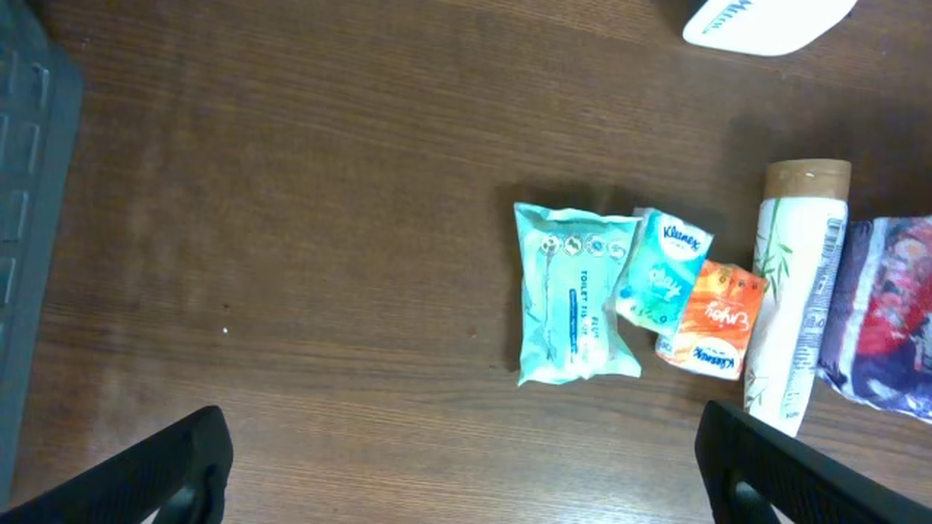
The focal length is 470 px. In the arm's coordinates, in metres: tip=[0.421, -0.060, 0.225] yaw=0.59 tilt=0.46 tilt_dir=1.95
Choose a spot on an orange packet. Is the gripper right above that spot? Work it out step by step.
Orange packet: pixel (707, 347)
Going straight down, the gripper lands at: (431, 309)
Gap right in the image ≈ 0.190 m
Gap up in the image ≈ -0.024 m
Image right, in the arm's axes = (cos(yaw), sin(yaw)) = (cos(0.59), sin(0.59)) = (0.831, 0.556)
Image up, in the arm's axes = (-sin(yaw), cos(yaw)) = (-0.556, 0.831)
Move = gap right · image right + gap up · image up = 0.190 · (0.831, 0.556) + (-0.024) · (-0.556, 0.831) = (0.171, 0.086) m
New position = tip + move = (0.421, -0.060) + (0.171, 0.086) = (0.592, 0.026) m
Length of the move = √(0.171² + 0.086²) = 0.191 m
Lined up (within 0.02 m)? 0.191 ≥ 0.02, so no
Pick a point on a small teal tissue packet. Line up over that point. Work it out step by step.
Small teal tissue packet: pixel (574, 240)
Going straight down, the gripper lands at: (431, 309)
Gap right in the image ≈ 0.091 m
Gap up in the image ≈ 0.048 m
Image right, in the arm's axes = (cos(yaw), sin(yaw)) = (cos(0.59), sin(0.59)) = (0.831, 0.556)
Image up, in the arm's axes = (-sin(yaw), cos(yaw)) = (-0.556, 0.831)
Move = gap right · image right + gap up · image up = 0.091 · (0.831, 0.556) + 0.048 · (-0.556, 0.831) = (0.049, 0.090) m
New position = tip + move = (0.421, -0.060) + (0.049, 0.090) = (0.470, 0.030) m
Length of the move = √(0.049² + 0.090²) = 0.102 m
Lined up before the move (within 0.02 m)? 0.102 ≥ 0.02, so no
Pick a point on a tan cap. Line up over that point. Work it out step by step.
Tan cap: pixel (817, 176)
Going straight down, the gripper lands at: (431, 309)
Gap right in the image ≈ 0.250 m
Gap up in the image ≈ 0.091 m
Image right, in the arm's axes = (cos(yaw), sin(yaw)) = (cos(0.59), sin(0.59)) = (0.831, 0.556)
Image up, in the arm's axes = (-sin(yaw), cos(yaw)) = (-0.556, 0.831)
Move = gap right · image right + gap up · image up = 0.250 · (0.831, 0.556) + 0.091 · (-0.556, 0.831) = (0.157, 0.215) m
New position = tip + move = (0.421, -0.060) + (0.157, 0.215) = (0.578, 0.155) m
Length of the move = √(0.157² + 0.215²) = 0.266 m
Lined up before the move (within 0.02 m)? 0.266 ≥ 0.02, so no
